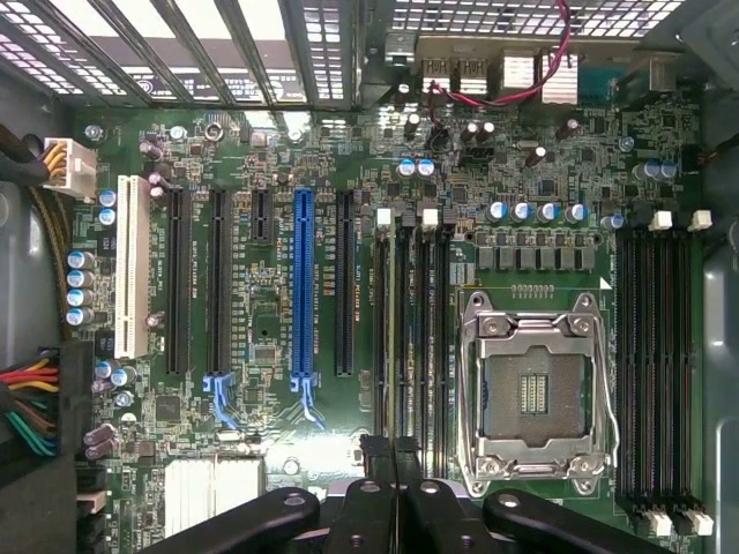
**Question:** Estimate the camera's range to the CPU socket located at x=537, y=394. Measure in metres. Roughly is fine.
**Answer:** About 0.23m.

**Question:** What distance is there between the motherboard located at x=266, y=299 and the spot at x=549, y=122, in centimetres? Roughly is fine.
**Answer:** About 17cm.

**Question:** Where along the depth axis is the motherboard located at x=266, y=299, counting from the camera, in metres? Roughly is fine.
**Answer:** It's roughly 0.23m from the lens.

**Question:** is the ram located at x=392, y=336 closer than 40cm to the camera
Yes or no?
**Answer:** yes

